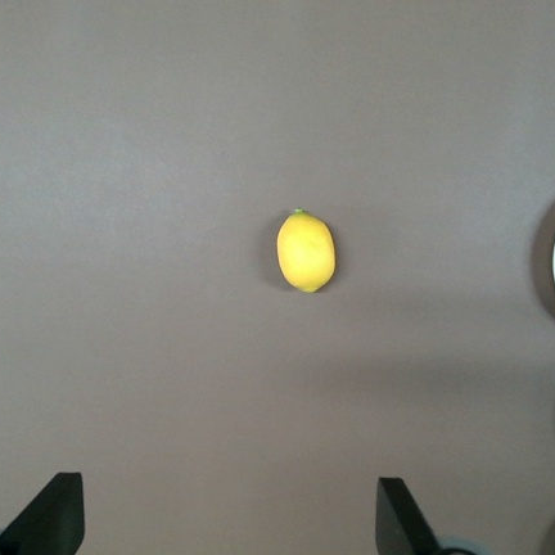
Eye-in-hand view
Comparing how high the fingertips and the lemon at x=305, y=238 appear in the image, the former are lower.
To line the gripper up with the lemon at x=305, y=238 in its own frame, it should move 5.5 centimeters right and 11.0 centimeters up.
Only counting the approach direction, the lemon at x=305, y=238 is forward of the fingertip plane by 37.7 centimeters.
